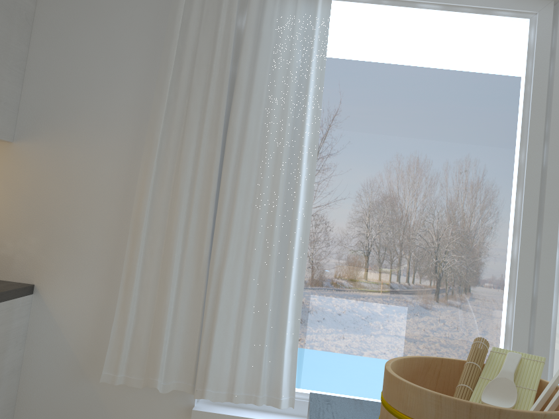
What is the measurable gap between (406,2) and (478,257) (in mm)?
1175

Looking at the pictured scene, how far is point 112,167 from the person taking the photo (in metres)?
2.56

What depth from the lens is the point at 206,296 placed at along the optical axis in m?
2.42

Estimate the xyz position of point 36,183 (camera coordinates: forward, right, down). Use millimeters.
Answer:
(2579, -1071, -115)

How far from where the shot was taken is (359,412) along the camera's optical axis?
1.37m

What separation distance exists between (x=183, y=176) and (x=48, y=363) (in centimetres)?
99

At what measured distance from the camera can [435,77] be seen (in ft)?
8.47

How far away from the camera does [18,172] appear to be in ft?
8.48

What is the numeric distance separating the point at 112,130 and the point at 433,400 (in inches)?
75.9

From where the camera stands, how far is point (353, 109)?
2599 mm

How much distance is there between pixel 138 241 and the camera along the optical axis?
2465mm

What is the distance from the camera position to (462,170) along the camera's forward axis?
101 inches

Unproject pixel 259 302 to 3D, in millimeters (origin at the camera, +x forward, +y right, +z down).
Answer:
(2409, -82, 372)

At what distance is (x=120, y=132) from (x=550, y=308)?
1983 millimetres

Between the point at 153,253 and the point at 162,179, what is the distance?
315mm

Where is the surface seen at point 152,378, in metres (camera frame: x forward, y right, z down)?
(2.40, -0.51, 0.67)

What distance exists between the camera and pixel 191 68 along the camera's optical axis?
8.20ft

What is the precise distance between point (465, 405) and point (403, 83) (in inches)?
71.1
